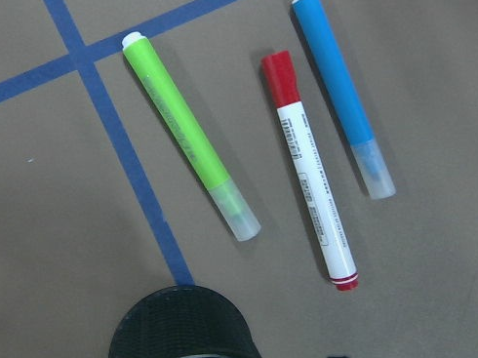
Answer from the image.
narrower than 3 cm, the green pen? Reply YES or NO. -> YES
Give an estimate of the overall length of the green pen. (Unit: cm) -> 13.2 cm or so.
